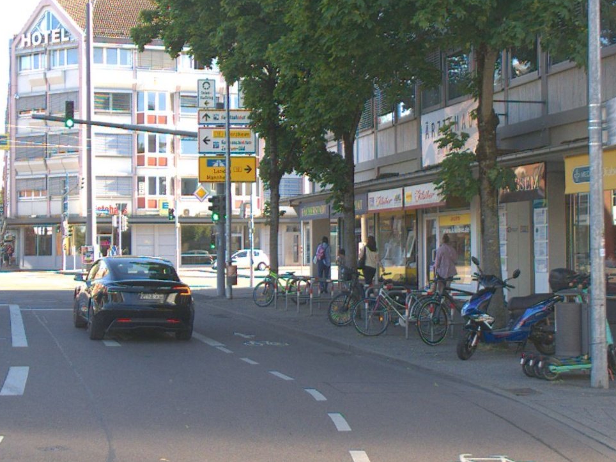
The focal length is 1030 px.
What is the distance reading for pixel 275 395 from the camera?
11.2 m

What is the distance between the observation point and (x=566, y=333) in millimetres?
12220

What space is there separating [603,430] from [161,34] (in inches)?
849

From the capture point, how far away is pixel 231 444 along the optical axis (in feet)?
26.9

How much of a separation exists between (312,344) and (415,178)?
8.75 m

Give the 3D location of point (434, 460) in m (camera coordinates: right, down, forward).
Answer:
(0.92, 1.60, 7.62)

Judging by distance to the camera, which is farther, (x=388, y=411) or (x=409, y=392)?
(x=409, y=392)

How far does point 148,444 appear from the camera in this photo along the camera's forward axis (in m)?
8.01

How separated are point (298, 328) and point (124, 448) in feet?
41.8

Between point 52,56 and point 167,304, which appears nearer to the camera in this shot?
point 167,304

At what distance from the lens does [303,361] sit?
591 inches

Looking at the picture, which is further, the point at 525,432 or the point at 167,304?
the point at 167,304

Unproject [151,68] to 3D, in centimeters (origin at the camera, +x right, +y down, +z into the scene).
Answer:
(-1176, -1159, 7674)

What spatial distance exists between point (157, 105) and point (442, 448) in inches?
2788

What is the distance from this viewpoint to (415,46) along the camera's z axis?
17.4 metres

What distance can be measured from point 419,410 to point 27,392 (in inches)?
171

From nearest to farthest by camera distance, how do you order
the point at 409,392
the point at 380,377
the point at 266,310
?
the point at 409,392 → the point at 380,377 → the point at 266,310

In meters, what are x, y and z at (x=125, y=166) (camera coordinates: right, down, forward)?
(-13.62, -4.58, 76.40)

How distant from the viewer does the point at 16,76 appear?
3071 inches

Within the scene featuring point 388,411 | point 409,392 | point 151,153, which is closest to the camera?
point 388,411

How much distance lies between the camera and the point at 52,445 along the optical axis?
312 inches

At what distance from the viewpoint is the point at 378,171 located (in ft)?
110

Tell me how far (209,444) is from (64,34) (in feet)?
237
